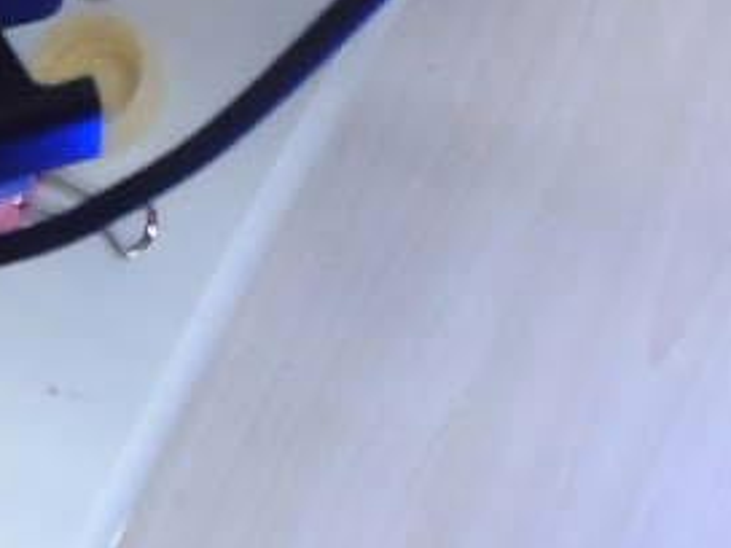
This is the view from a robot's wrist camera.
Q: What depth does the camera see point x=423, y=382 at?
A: 32 cm
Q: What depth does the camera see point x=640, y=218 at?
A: 33 cm
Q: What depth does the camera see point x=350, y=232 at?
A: 34 cm
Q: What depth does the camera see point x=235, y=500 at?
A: 32 cm
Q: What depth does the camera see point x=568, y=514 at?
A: 31 cm
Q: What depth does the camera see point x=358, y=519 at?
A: 31 cm
